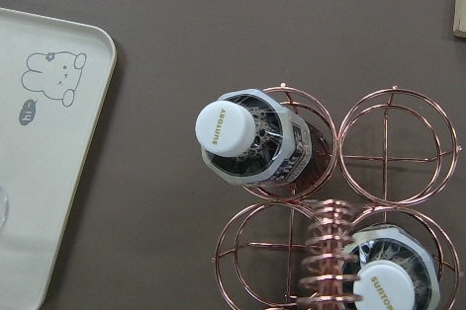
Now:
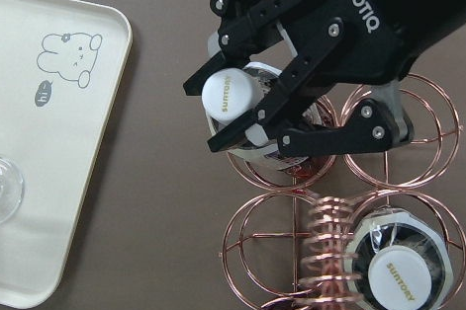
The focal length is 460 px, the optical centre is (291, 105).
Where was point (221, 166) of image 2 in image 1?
[207, 182]
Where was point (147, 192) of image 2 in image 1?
[132, 209]
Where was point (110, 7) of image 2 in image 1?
[94, 26]
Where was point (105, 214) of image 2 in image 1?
[89, 232]
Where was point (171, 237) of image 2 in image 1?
[155, 254]
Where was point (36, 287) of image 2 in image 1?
[19, 306]
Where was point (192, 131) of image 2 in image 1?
[177, 147]
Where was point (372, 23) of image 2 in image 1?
moved
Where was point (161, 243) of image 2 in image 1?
[145, 260]
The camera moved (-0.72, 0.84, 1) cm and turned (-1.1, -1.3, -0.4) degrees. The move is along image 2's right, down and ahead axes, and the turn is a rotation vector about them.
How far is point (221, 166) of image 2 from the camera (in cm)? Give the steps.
Match in image 1: (207, 182)
Lens distortion: small
Without the rotation = (207, 182) rotated by (1.1, 1.3, 0.4) degrees = (217, 172)
Disparity in y = 172 - 166 = 6 px, too small to triangulate
Estimated depth: about 45.7 cm
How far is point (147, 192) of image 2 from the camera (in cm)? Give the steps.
Match in image 1: (132, 209)
Lens distortion: small
Without the rotation = (132, 209) rotated by (1.1, 1.3, 0.4) degrees = (144, 198)
Disparity in y = 198 - 192 = 6 px, too small to triangulate
Estimated depth: about 45.6 cm
